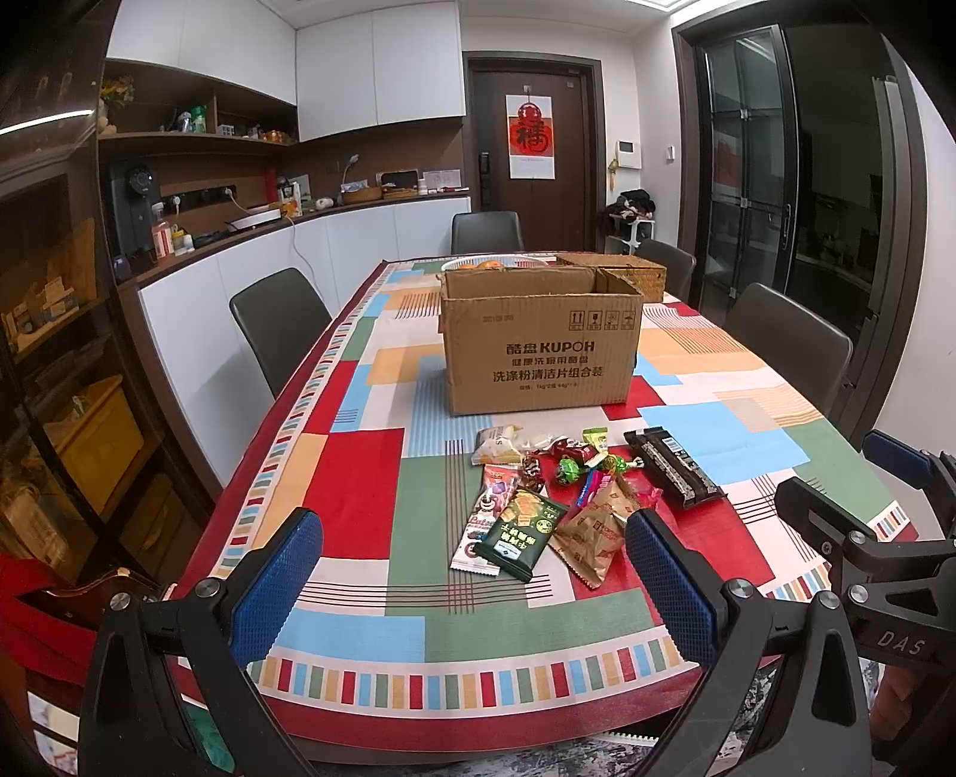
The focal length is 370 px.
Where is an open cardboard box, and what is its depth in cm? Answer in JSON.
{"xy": [541, 341], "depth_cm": 40.2}
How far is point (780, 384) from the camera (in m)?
0.485
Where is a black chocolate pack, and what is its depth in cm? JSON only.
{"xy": [671, 468], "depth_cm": 33.1}
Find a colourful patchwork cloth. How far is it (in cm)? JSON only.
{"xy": [359, 479], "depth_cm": 37.6}
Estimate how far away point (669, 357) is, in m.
0.575
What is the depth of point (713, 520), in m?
0.291
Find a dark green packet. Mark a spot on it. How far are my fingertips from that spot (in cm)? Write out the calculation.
Where the fingertips would meet: pixel (473, 502), depth ≈ 13.1 cm
Dark green packet: pixel (521, 534), depth ≈ 29.1 cm
Forward = object depth - fingertip depth = 29.1 - 13.1 = 16.0 cm
Right of the fingertips ≈ 4.0 cm
Down from the fingertips ≈ 7.1 cm
Distance = √(forward² + right² + down²) = √(16.0² + 4.0² + 7.1²) = 18.0 cm
